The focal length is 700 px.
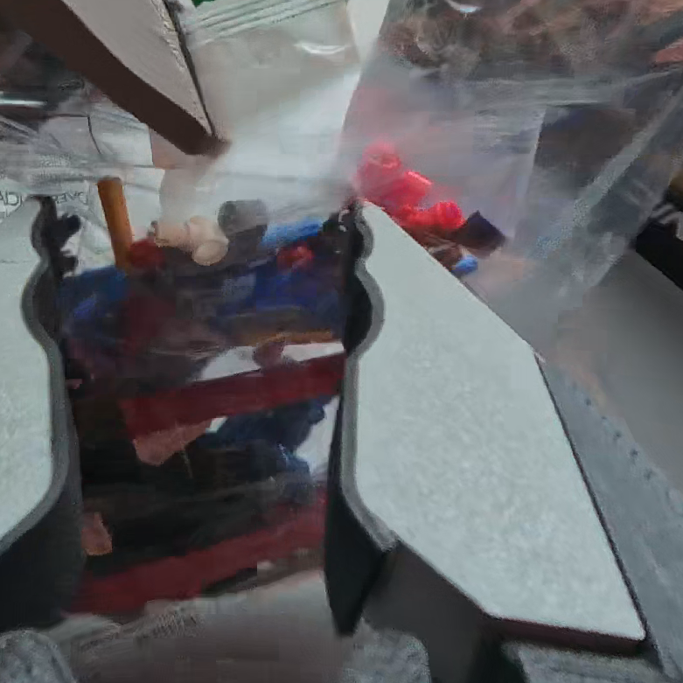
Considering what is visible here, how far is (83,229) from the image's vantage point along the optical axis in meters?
0.119

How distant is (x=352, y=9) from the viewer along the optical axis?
11.7 cm

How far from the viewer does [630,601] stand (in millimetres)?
73

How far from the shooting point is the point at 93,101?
118mm

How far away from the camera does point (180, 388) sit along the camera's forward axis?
0.132 metres

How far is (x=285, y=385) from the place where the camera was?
136mm
